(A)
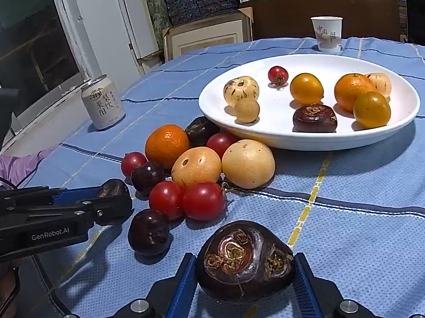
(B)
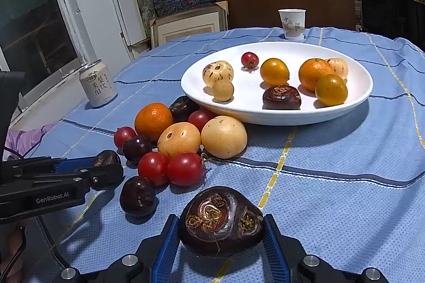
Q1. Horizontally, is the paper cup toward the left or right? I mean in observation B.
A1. Right

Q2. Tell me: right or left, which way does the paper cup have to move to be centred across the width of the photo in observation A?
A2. Left

